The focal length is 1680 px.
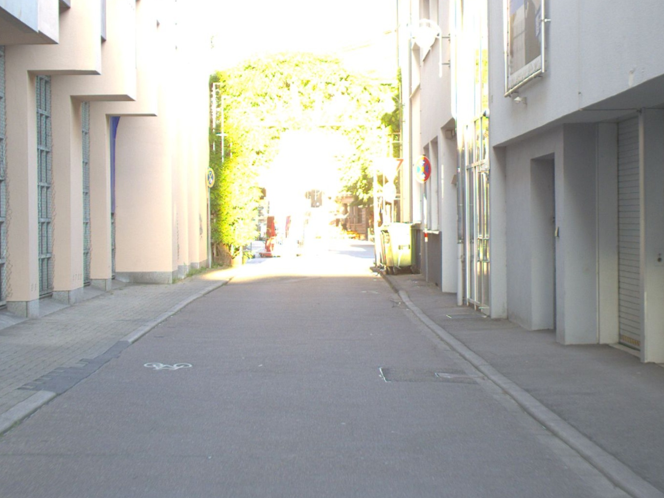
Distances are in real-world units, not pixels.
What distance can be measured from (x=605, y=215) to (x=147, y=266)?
802 inches

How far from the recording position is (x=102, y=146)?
33.9 m

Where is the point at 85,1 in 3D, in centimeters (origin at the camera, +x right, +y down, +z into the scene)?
(-361, -361, 2455)

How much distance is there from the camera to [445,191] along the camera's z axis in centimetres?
4113

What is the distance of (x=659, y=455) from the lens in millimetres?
10861

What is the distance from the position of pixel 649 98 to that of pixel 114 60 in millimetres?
11290

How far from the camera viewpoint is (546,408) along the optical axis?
1392 centimetres

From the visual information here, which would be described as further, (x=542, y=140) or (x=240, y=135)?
(x=240, y=135)

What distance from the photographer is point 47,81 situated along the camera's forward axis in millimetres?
24977

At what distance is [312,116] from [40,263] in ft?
98.8

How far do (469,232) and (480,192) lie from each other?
5293 millimetres

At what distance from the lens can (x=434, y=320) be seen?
2624 cm

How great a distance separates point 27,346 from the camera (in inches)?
744

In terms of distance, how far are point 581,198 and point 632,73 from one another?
15.5 feet

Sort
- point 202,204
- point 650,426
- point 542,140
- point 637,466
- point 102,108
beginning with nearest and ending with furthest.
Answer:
point 637,466 → point 650,426 → point 542,140 → point 102,108 → point 202,204

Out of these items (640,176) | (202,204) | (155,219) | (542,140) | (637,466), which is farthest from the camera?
(202,204)

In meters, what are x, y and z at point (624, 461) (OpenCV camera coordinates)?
(1.88, 1.35, 10.78)

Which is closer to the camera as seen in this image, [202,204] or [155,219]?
[155,219]

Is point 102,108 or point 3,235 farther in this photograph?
point 102,108

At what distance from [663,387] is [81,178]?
16.2m

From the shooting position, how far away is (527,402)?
48.2 ft

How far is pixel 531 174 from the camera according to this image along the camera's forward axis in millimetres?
24286

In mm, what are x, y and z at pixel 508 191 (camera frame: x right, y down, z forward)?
(2667, -868, 25366)
